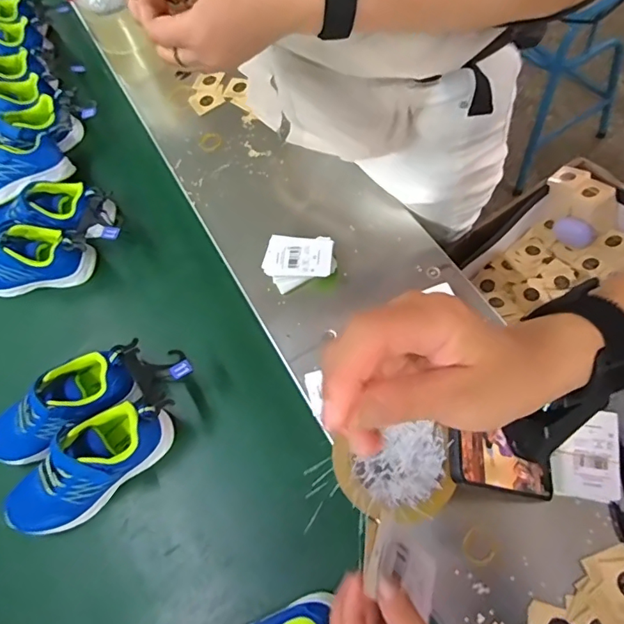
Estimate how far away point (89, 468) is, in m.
0.500
